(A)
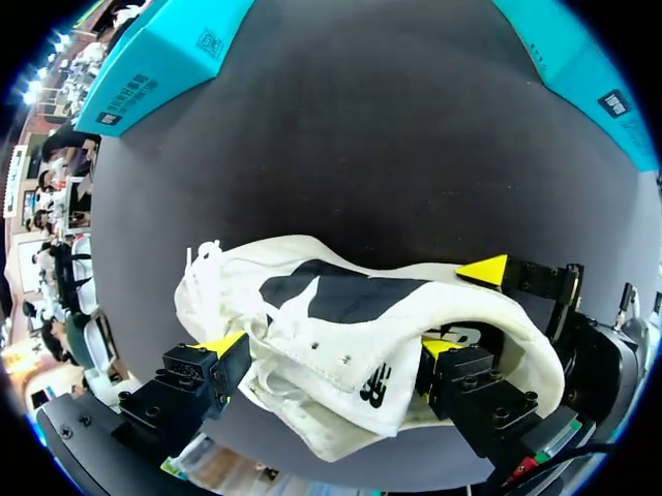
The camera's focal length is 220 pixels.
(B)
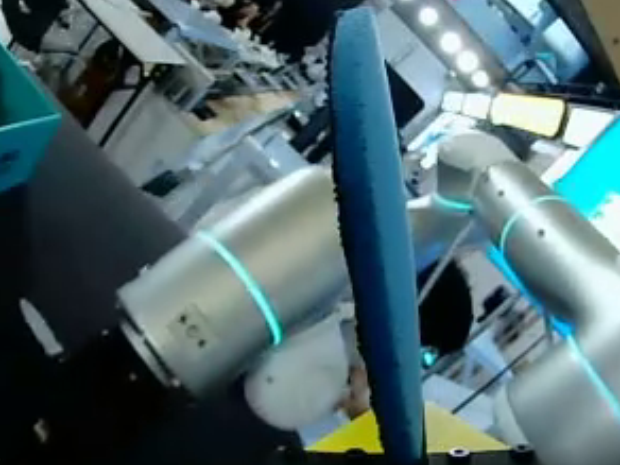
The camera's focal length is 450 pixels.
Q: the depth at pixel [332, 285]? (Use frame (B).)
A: ~0.304 metres.
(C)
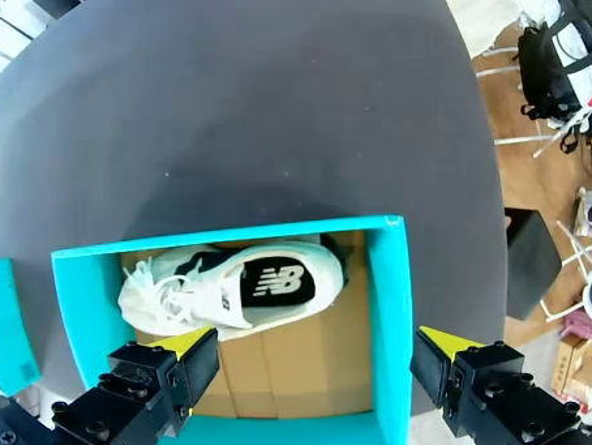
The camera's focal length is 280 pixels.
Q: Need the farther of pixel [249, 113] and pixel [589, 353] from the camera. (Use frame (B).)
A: Pixel [249, 113].
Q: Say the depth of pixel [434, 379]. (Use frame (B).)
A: ~2.078 metres.
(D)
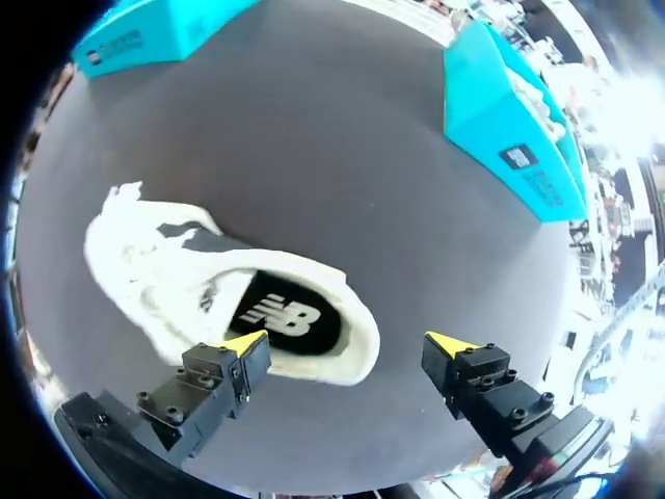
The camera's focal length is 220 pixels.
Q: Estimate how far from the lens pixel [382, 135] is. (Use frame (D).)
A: ~0.236 metres.
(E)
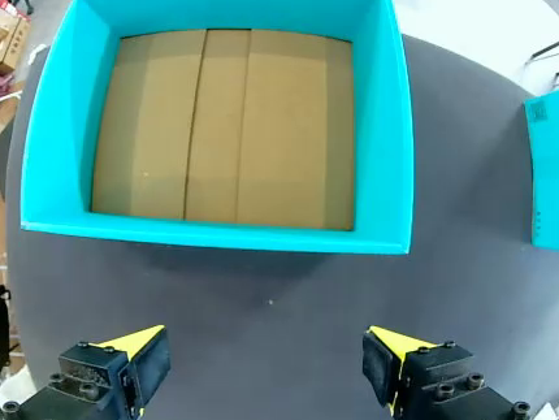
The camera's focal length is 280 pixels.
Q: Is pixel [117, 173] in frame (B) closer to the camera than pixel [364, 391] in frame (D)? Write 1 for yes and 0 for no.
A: 0
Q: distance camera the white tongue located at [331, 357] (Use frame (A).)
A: ~0.076 metres.
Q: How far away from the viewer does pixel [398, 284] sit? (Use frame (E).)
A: ~0.353 metres.
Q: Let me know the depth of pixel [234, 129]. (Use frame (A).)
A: ~0.188 metres.
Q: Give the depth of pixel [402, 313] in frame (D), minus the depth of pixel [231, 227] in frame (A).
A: 0.046 metres.
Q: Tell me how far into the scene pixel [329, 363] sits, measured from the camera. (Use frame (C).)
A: ~0.345 metres.
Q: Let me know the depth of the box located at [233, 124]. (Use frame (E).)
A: ~0.335 metres.
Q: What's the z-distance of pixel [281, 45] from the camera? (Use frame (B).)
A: ~6.336 metres.
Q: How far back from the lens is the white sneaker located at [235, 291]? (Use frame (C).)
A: ~0.237 metres.
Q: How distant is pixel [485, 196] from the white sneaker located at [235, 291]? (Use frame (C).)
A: ~0.367 metres.
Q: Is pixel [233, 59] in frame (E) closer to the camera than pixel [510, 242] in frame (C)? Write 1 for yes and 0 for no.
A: 1
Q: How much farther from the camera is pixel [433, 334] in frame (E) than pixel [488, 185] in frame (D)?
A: 0.062 metres.
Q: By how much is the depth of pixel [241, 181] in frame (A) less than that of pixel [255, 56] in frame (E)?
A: 0.146 metres.
